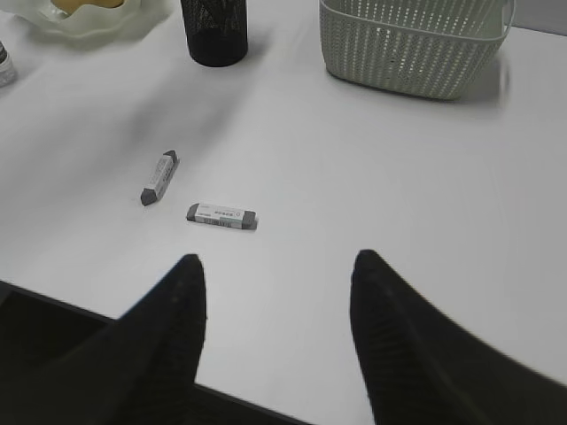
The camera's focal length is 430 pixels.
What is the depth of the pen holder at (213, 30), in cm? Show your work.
Real span ≈ 7.0 cm
Edge pixels: (186, 33), (246, 33)
Span in the image = 246 − 186 = 60 px
Depth = focal length × real span ÷ span in the image = 430 × 7.0 ÷ 60 = 50.2 cm
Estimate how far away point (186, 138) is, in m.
0.45
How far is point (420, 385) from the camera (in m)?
0.07
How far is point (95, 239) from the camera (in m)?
0.38
